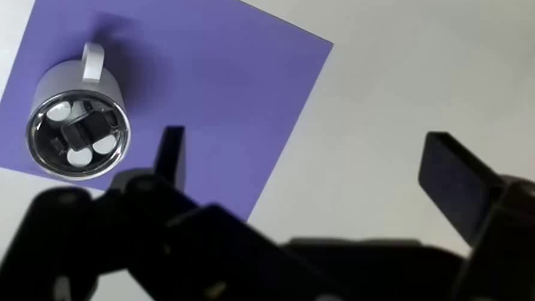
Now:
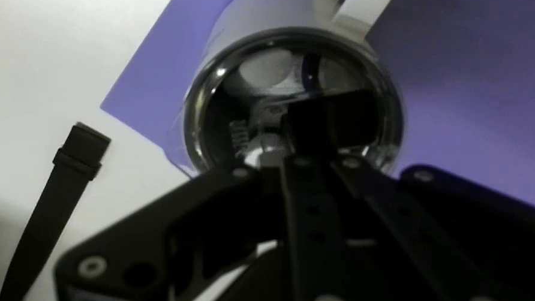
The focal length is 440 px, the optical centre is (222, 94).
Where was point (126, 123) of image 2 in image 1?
[1, 166]
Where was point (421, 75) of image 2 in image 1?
[157, 85]
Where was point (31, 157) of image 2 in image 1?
out of view
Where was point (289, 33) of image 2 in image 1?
[65, 93]
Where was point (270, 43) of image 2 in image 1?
[60, 98]
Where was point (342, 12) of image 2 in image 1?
[85, 76]
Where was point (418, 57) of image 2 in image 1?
[151, 76]
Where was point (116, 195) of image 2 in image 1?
[8, 214]
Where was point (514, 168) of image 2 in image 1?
[224, 116]
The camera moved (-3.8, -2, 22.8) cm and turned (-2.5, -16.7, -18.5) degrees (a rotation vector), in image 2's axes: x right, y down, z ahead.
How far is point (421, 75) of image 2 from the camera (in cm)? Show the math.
Same point in image 1: (157, 85)
Lens distortion: small
With the camera's turn undone = (157, 85) rotated by (2.5, 16.7, 18.5) degrees = (293, 66)
Shift in x = 293 - 421 = -128 px
Pixels from centre = 293 - 222 = 71 px
Depth = (focal length · move right - pixels from centre · move ahead) / shift = (440 · (-3.8) - 71 · 22.8) / (-128) = (-1672 - 1618.8) / (-128) = -3290.8 / (-128) = 25.7 cm
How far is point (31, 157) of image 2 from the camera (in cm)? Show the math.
Same point in image 1: out of view, so can't triangulate
Estimated depth ≈ 30.8 cm
